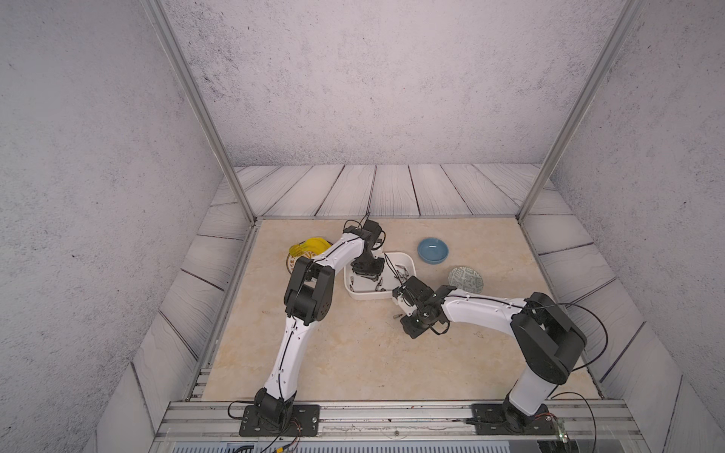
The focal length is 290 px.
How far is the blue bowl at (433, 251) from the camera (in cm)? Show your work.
Edge pixels: (418, 251), (448, 251)
Real size ≈ 11.5 cm
Size in pixels = 448 - 418 = 30 px
Distance from the camera = focal length * real size / size in pixels = 290 * 11.5 / 30 = 111.2 cm
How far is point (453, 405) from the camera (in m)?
0.778
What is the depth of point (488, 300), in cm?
56.8
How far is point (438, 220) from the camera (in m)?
1.240
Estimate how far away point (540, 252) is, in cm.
115.1
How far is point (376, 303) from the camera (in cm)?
97.3
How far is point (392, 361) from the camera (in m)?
0.847
